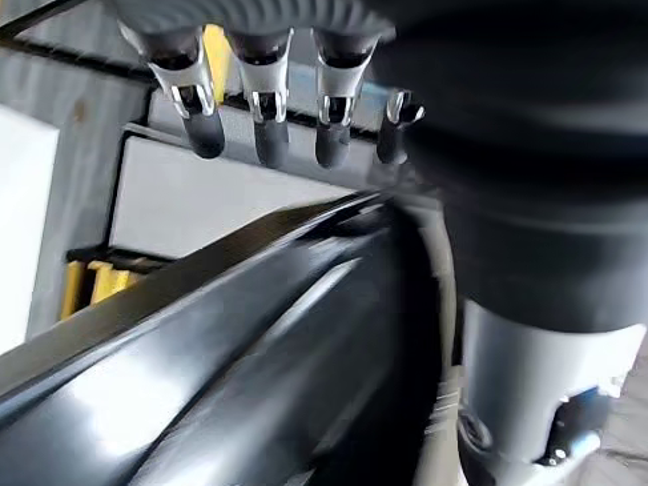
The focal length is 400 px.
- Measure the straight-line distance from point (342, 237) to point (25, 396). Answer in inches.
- 3.6 in.
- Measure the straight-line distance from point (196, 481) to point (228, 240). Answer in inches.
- 2.8 in.
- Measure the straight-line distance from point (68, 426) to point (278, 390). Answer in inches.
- 2.6 in.
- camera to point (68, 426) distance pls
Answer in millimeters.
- 83 mm.
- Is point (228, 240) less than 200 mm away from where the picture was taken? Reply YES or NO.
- YES.
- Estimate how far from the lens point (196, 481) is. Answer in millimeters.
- 112 mm.
